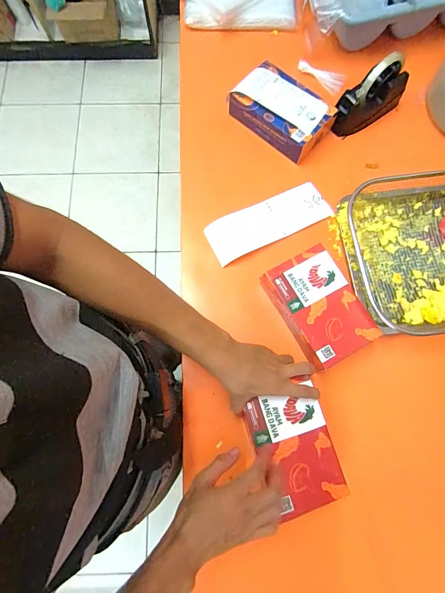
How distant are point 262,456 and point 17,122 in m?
1.830

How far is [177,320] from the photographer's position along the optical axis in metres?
0.371

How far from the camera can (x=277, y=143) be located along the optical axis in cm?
61.6

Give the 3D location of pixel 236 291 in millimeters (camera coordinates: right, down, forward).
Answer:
(24, -8, 566)

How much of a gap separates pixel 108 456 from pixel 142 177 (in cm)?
143.2

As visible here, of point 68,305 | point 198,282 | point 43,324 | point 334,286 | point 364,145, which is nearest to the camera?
point 43,324

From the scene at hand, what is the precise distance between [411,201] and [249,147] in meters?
0.322

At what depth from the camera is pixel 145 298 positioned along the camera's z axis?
0.352m

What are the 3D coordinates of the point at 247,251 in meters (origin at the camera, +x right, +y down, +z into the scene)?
(0.044, -0.080, 0.577)

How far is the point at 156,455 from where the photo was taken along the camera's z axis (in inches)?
14.30

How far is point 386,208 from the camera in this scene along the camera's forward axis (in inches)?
23.54

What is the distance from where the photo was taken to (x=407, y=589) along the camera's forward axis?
472 mm

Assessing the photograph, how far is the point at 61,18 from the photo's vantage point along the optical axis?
134.9 cm

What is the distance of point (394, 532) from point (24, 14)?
211.9cm

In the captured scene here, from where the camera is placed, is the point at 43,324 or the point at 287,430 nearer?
the point at 43,324

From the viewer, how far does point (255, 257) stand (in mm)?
572

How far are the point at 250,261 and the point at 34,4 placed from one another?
1.626 m

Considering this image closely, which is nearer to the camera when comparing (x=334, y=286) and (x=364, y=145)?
(x=334, y=286)

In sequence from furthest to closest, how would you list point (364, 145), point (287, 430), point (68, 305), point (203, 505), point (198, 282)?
1. point (364, 145)
2. point (198, 282)
3. point (287, 430)
4. point (203, 505)
5. point (68, 305)

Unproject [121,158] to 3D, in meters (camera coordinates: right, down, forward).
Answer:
(-0.457, -0.625, 1.465)

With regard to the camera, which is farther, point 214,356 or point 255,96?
point 255,96

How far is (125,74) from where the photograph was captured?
5.128 ft

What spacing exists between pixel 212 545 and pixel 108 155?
1521 millimetres
